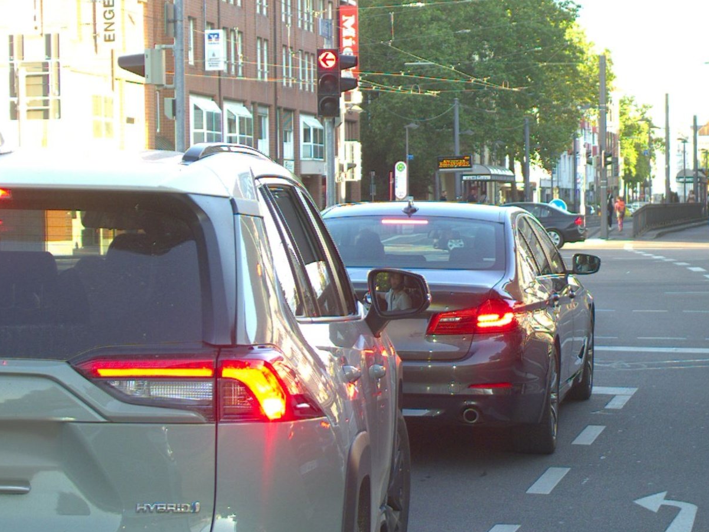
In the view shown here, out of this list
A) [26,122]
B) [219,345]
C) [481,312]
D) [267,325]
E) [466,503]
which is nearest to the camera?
[219,345]

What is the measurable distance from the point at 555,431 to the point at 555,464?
1.05 feet

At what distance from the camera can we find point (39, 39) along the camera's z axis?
6935cm

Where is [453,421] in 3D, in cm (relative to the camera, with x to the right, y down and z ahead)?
(54, 83, 1091)

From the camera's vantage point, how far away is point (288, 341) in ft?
15.1

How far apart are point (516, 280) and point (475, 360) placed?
0.49m

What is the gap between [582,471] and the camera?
11424mm

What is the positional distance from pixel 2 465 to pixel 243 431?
0.51 m

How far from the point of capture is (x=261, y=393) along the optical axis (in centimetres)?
441

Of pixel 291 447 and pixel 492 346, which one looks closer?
pixel 291 447

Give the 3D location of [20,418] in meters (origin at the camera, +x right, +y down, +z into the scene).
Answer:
(-0.71, 0.32, 4.29)

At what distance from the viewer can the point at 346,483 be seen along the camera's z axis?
15.1ft

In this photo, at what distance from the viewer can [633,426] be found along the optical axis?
44.6ft

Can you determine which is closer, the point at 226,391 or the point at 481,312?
the point at 226,391

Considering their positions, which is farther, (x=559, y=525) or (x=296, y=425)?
(x=559, y=525)

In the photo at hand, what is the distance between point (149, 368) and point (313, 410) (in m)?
0.44

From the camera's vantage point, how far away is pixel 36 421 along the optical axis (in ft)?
14.0

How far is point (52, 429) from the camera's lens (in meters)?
4.27

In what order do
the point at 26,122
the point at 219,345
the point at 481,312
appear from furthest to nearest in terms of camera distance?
the point at 26,122 → the point at 481,312 → the point at 219,345

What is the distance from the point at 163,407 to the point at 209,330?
0.73ft

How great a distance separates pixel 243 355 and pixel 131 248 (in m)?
0.38

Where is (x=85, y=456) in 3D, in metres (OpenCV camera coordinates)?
(-0.57, 0.40, 4.27)

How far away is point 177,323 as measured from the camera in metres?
4.44
